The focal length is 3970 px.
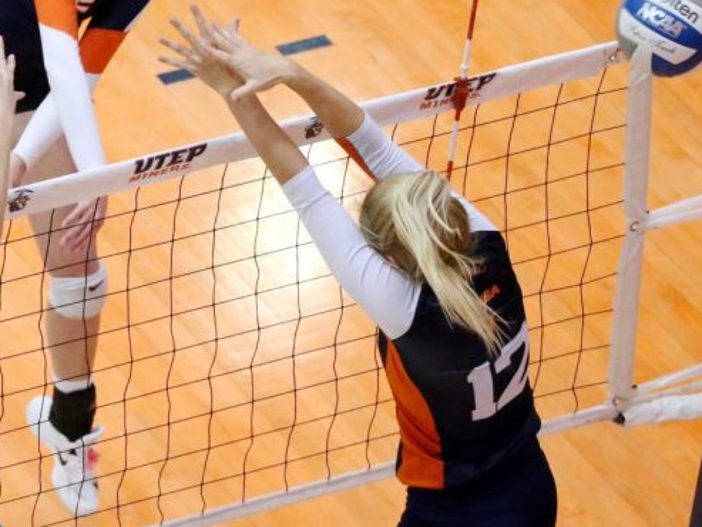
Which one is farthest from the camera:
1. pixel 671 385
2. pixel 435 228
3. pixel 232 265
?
pixel 232 265

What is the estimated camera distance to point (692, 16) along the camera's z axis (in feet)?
30.7

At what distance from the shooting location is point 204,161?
9.63 m

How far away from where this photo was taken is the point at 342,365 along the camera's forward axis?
13392mm

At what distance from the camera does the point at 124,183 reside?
9.50 m

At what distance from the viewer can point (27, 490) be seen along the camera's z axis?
1235cm

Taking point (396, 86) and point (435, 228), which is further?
point (396, 86)

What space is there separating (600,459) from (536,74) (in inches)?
125

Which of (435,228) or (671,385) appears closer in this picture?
(435,228)

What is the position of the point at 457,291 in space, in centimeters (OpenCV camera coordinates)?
(22, 6, 832)

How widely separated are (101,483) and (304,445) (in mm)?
723

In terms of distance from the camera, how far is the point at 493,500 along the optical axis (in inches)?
352

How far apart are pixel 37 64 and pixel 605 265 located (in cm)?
363

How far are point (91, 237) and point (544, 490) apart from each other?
92.1 inches

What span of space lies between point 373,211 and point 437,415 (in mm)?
506

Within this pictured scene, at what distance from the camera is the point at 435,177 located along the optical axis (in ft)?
27.8

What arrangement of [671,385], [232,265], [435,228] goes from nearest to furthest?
[435,228]
[671,385]
[232,265]

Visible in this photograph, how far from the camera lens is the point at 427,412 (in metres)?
8.72

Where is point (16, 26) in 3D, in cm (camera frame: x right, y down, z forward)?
(-93, -66, 1100)

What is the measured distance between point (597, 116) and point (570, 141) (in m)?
0.26

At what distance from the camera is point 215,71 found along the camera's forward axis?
28.8 feet

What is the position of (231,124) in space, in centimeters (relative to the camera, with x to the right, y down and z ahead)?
(-45, -52, 1495)

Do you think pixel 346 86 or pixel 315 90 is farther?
pixel 346 86
